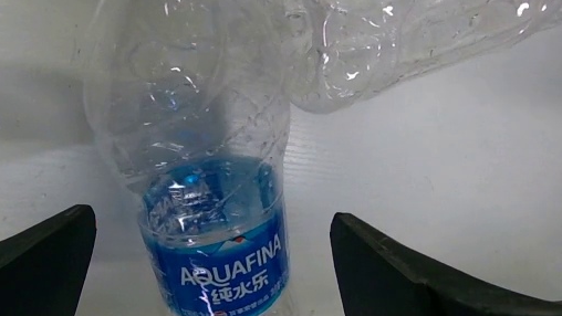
How far from the camera would you say the Aquafina bottle seen at column 217, row 265 is? [cm]
~15 cm
